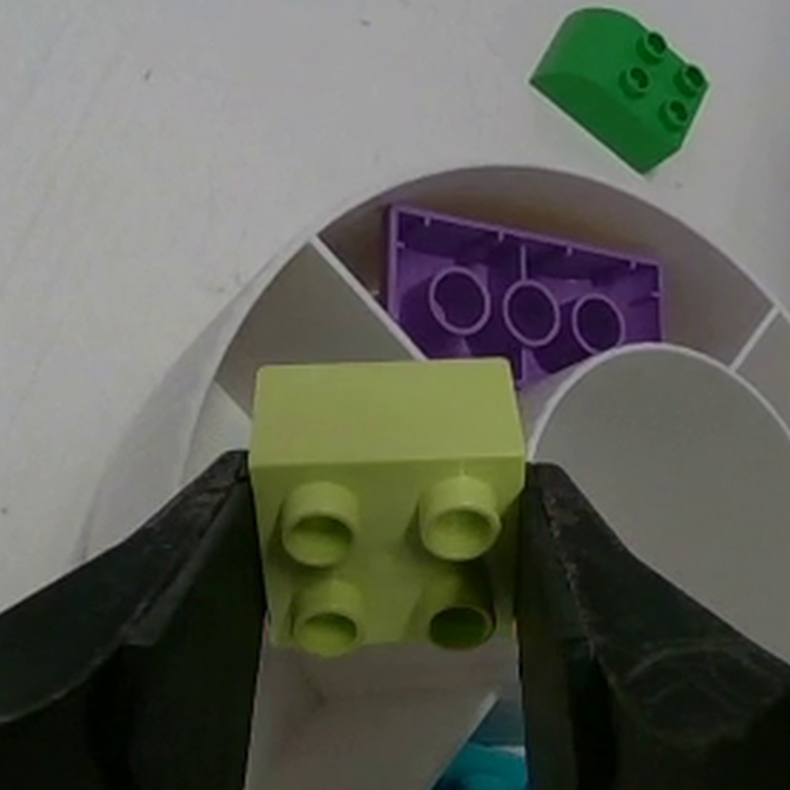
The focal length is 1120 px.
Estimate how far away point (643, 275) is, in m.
0.231
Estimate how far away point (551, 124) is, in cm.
34.4
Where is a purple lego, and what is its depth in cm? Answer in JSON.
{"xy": [529, 300], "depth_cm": 22.0}
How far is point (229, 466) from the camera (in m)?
0.139
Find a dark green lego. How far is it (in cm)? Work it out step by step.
Position in the image: (611, 72)
Endpoints: (559, 31), (686, 133)
Size in pixels = √((686 - 559)² + (133 - 31)²) = 163 px
Real size ≈ 5.1 cm
Distance = focal length · real size / size in pixels = 1120 · 5.1 / 163 = 35.0 cm
